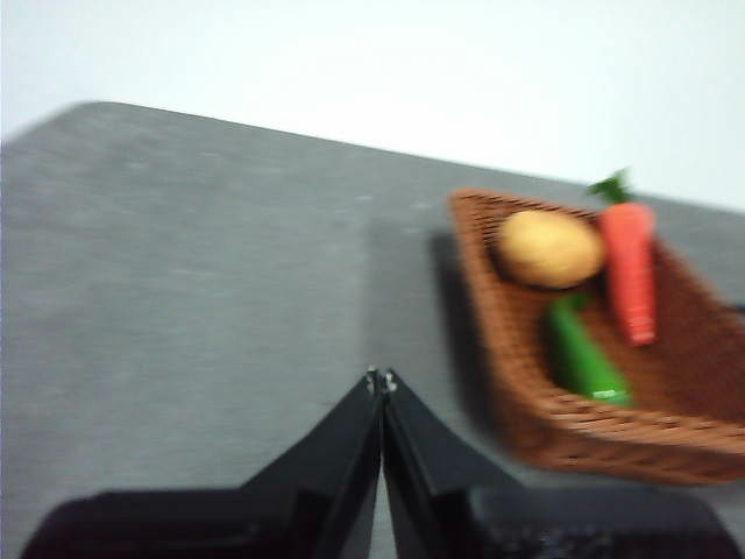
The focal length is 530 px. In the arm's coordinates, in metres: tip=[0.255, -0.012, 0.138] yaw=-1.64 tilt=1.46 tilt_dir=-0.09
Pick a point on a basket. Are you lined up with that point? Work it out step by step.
Basket: at (559, 432)
Spot straight below the gripper: below the picture
Gap right in the picture ≈ 0.107 m
Gap up in the picture ≈ 0.093 m
Picture right, in the arm's axes = (cos(yaw), sin(yaw)) = (cos(-1.64), sin(-1.64)) = (-0.069, -0.998)
Picture up, in the arm's axes = (-sin(yaw), cos(yaw)) = (0.998, -0.069)
Move = gap right × picture right + gap up × picture up = 0.107 × (-0.069, -0.998) + 0.093 × (0.998, -0.069) = (0.085, -0.113) m
New position = tip + move = (0.255, -0.012) + (0.085, -0.113) = (0.340, -0.125) m
Distance to move = √(0.085² + (-0.113)²) = 0.141 m
Lined up (within 0.02 m)? 0.141 ≥ 0.02, so no
